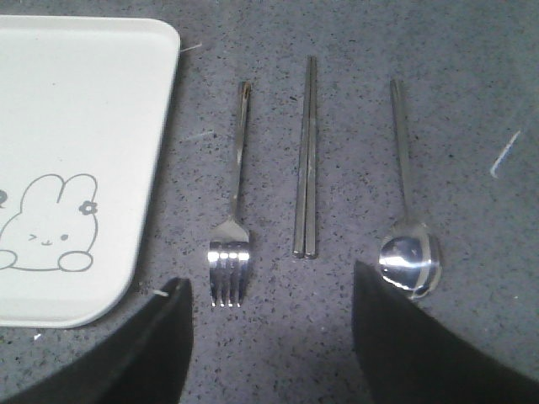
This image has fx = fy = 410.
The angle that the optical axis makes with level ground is 58 deg.
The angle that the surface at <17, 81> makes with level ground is 1 deg.
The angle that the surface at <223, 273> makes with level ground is 6 deg.
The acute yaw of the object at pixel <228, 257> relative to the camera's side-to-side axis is 89 deg.
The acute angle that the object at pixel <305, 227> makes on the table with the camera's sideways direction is 86 deg.
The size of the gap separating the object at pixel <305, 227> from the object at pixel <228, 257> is 0.027 m.
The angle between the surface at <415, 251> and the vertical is 84 deg.
